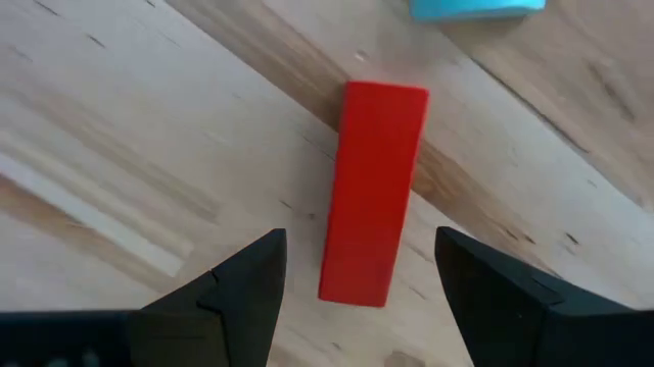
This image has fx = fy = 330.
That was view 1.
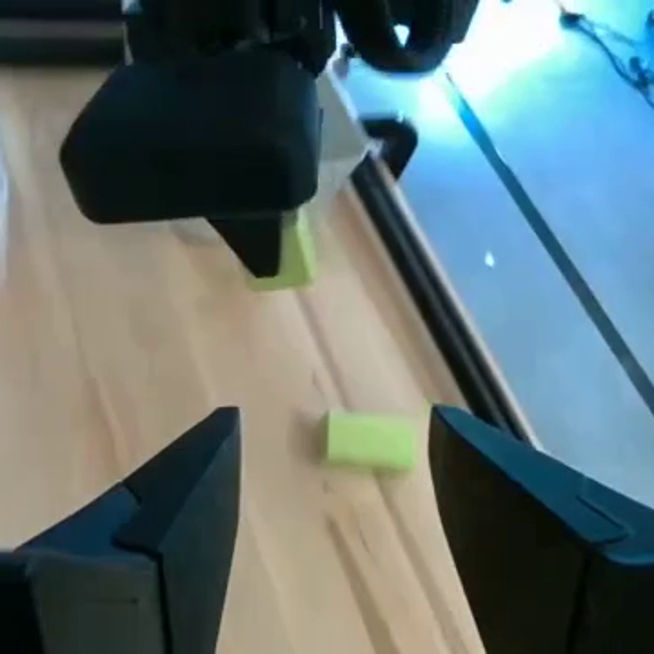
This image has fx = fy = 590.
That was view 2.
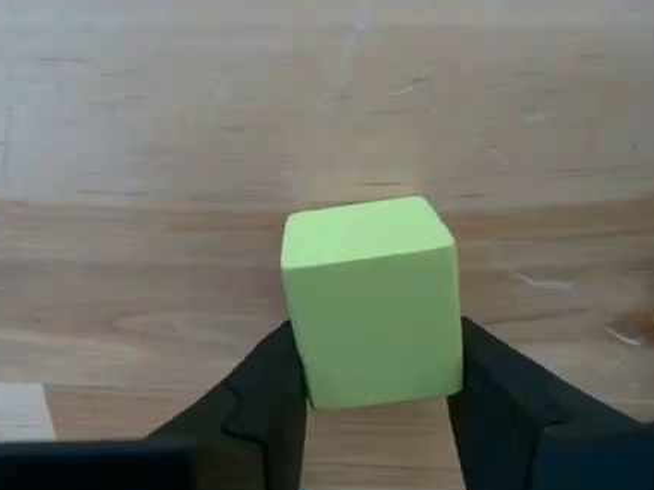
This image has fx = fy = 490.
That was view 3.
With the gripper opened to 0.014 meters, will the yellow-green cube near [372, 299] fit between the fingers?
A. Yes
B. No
B
